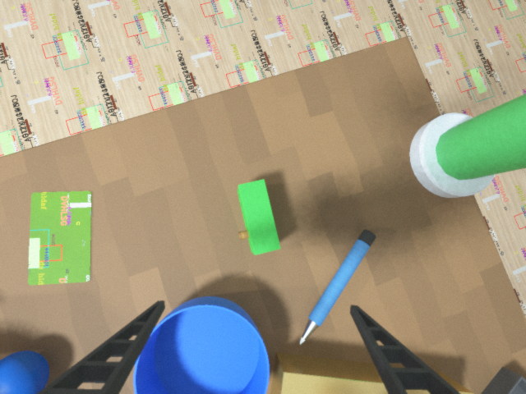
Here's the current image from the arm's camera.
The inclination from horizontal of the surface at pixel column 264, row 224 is 0 degrees.
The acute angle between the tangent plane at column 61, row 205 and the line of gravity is 90 degrees.
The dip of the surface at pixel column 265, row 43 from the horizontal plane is 0 degrees.
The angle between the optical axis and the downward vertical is 9 degrees.
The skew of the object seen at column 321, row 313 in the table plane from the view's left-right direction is 55 degrees.
